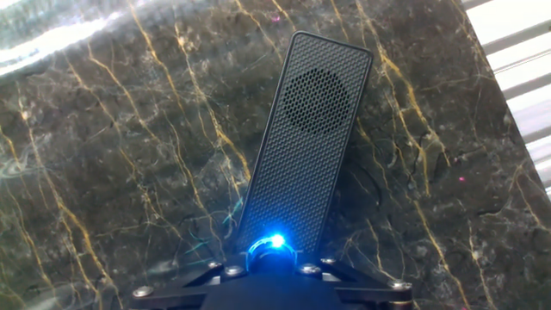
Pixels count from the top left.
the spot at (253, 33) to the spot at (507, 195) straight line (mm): 241
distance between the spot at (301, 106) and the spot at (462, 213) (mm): 163
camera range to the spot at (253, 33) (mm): 315
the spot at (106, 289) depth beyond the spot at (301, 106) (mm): 68
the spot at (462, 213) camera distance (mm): 312
